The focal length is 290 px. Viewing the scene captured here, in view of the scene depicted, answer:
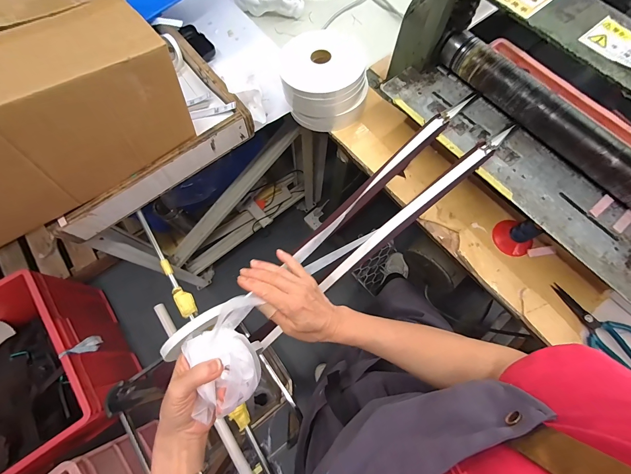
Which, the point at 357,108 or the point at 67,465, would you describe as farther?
the point at 67,465

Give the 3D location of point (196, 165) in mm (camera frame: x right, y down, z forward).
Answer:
(-232, -140, 566)

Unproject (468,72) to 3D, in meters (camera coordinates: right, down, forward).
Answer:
(0.268, -0.288, 0.508)

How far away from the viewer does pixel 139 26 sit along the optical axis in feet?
1.32

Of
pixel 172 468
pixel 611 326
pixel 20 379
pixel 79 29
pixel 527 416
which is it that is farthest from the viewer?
pixel 20 379

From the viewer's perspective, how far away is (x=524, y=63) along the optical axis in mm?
1134

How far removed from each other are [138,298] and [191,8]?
3.733 ft

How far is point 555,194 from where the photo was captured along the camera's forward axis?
0.47 m

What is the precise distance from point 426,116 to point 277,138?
435mm

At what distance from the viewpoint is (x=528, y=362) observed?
282 mm

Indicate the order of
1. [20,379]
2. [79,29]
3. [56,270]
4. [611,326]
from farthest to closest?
[56,270] > [20,379] > [611,326] > [79,29]

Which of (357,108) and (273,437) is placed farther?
(273,437)

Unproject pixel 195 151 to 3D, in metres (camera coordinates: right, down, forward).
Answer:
(-0.223, -0.158, 0.539)

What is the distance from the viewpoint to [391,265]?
45.85 inches

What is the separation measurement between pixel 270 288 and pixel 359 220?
0.99 m

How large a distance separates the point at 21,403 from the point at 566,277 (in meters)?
1.65

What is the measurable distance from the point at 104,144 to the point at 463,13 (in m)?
0.60

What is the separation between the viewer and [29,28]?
0.38 m

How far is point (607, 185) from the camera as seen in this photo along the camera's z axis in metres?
0.45

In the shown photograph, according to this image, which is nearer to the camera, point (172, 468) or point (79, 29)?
point (172, 468)

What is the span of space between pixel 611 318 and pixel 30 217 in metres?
0.95

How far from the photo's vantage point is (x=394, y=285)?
729mm

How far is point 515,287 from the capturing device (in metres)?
0.51
